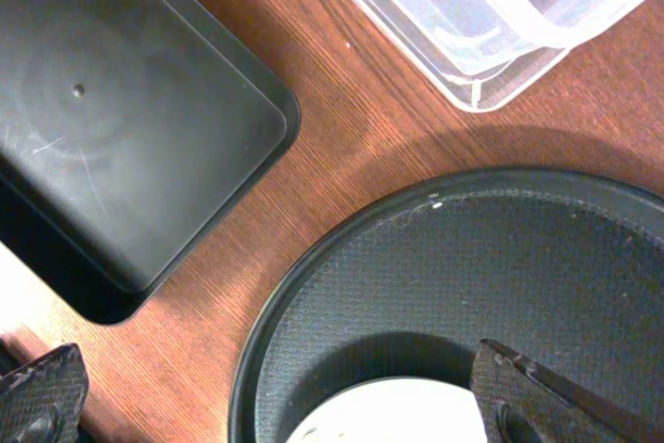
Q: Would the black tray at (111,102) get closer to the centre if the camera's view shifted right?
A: no
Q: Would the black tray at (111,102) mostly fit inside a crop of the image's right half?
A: no
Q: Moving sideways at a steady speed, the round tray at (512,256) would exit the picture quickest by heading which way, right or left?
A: right
